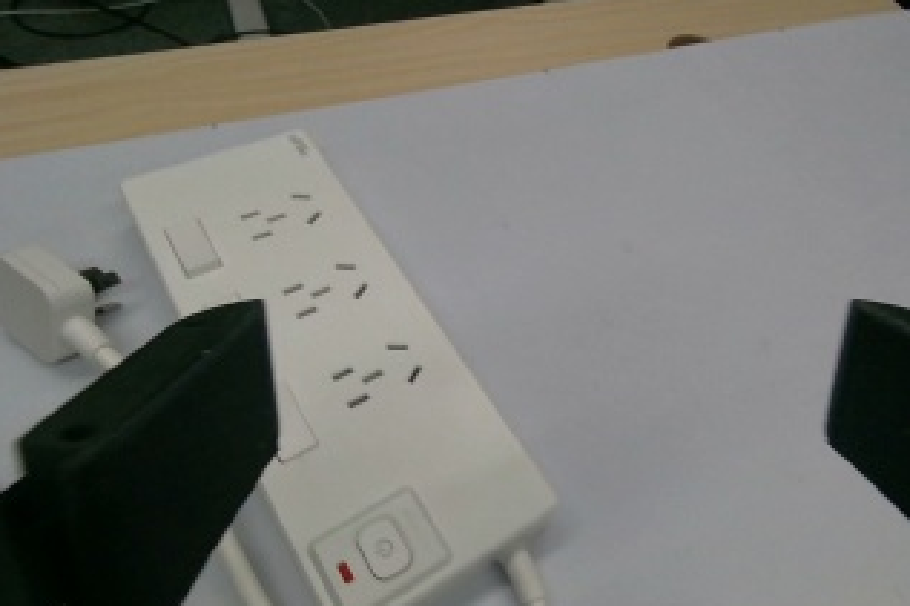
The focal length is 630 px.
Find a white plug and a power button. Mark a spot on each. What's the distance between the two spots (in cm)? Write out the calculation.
White plug: at (44, 297), depth ≈ 21.9 cm
Power button: at (386, 552), depth ≈ 19.9 cm
Gap across the image ≈ 15.0 cm
Depth gap = 21.9 − 19.9 = 2.0 cm
Straight-line distance = √(gap across the image² + depth gap²) = √(15.0² + 2.0²) = 15.1 cm
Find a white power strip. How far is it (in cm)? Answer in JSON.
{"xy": [403, 483], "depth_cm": 21.4}
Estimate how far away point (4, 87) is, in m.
0.330
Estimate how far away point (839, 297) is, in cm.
32.7
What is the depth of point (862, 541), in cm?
25.4
